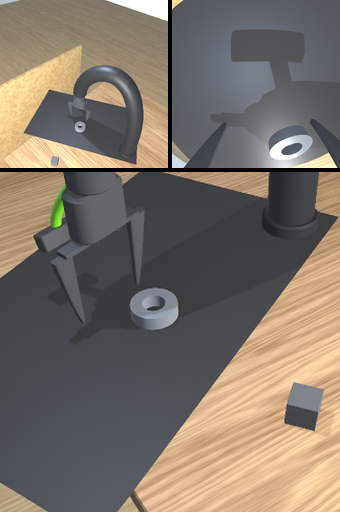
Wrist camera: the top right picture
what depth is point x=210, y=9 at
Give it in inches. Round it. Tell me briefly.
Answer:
Point x=210, y=9 lies at roughly 3 inches from the camera.
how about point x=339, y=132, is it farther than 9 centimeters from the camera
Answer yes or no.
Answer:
yes
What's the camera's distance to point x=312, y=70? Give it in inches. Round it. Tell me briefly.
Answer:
The camera sees point x=312, y=70 at a depth of 3 inches.
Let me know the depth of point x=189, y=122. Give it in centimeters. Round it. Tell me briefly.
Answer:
Point x=189, y=122 sits 12 centimeters from the camera.
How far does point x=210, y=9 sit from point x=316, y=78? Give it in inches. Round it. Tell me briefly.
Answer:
A straight line from point x=316, y=78 to point x=210, y=9 would be 6 inches long.
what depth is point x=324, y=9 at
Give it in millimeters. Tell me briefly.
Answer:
The range from the camera to point x=324, y=9 is 65 millimeters.
